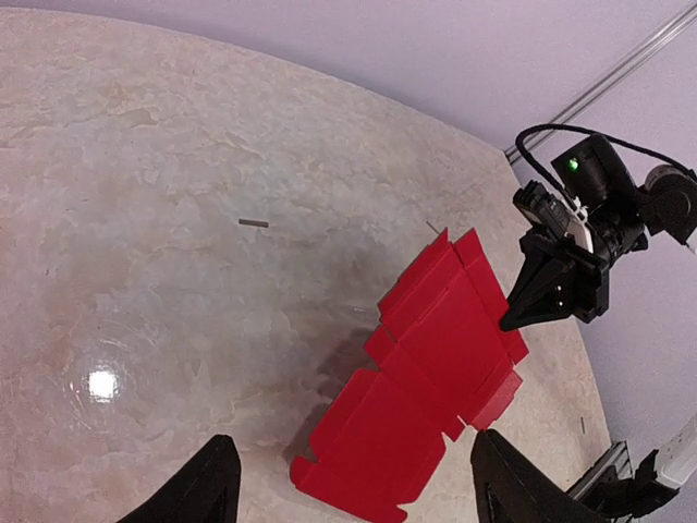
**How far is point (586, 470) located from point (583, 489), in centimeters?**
3.8cm.

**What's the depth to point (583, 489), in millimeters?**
467mm.

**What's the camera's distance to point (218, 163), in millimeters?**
372mm.

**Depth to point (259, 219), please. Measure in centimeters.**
37.0cm.

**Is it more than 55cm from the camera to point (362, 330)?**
Nope.

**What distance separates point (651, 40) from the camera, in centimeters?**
56.5cm.

